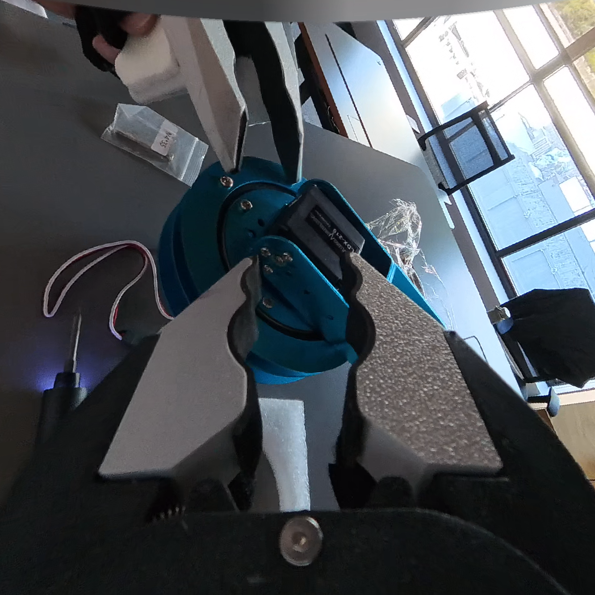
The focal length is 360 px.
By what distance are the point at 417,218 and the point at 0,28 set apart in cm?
34.6

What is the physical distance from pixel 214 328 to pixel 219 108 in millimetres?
101

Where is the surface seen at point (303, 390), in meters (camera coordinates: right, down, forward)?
(0.004, 0.065, 0.256)

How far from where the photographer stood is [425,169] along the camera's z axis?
204.3 centimetres

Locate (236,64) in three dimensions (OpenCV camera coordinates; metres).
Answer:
(-0.034, -0.131, 0.201)

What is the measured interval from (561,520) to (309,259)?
0.406 feet

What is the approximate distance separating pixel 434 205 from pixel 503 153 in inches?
81.22

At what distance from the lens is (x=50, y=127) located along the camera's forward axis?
21.0 cm

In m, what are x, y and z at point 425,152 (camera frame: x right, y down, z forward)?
(0.882, -1.000, 2.423)

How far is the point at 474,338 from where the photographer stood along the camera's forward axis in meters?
0.462

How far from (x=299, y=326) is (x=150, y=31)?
14.9 centimetres

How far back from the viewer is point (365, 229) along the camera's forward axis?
0.192 metres

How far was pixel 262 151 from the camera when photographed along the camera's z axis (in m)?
0.329

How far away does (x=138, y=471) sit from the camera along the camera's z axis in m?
0.064

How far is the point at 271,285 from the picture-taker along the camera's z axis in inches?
6.70

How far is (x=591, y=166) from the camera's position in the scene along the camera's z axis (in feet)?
8.793

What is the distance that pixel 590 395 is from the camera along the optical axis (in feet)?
7.879
